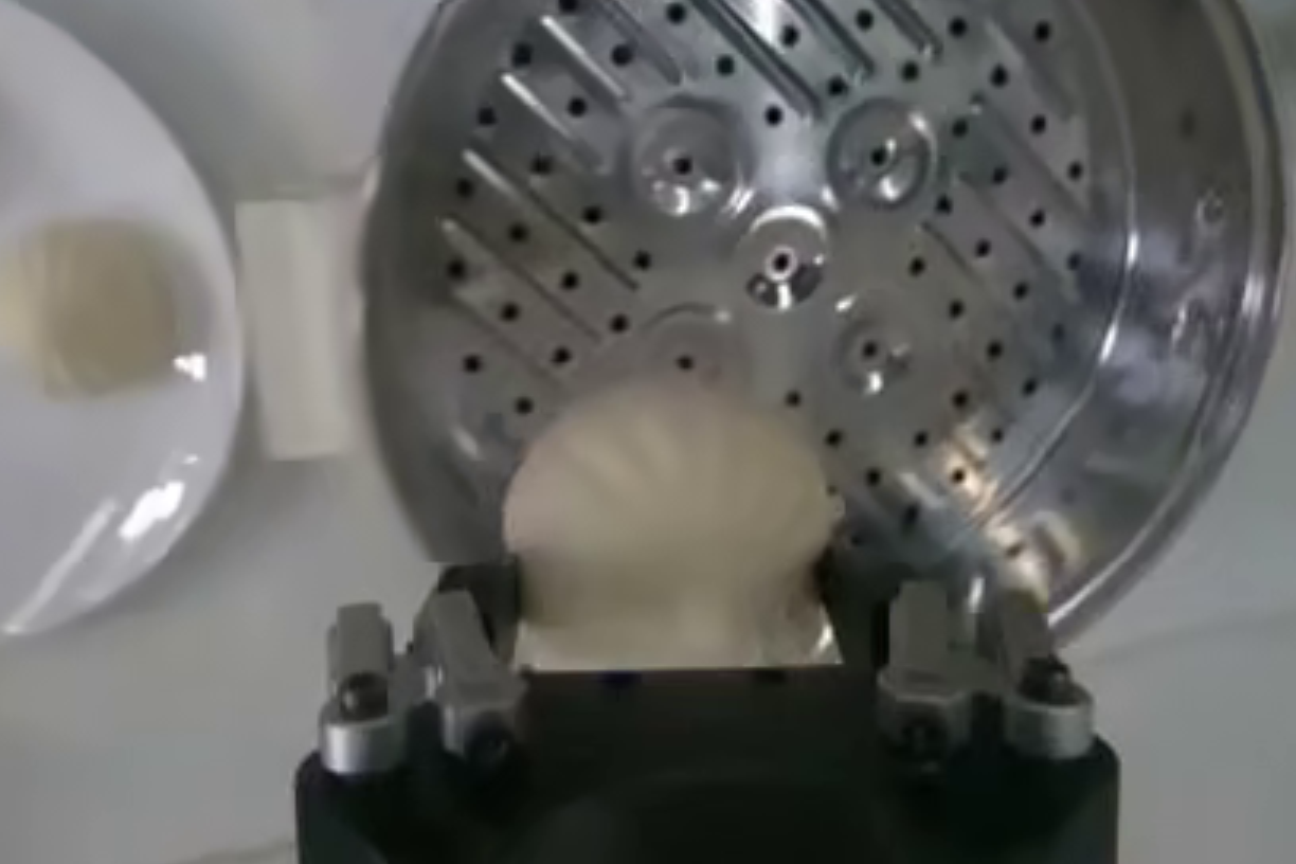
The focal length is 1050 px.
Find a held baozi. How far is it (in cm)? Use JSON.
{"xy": [665, 513], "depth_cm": 23.5}
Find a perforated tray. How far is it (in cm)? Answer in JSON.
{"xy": [900, 290], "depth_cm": 39.4}
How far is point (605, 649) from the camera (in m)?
0.233
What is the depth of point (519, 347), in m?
0.378
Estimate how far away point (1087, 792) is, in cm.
14.2
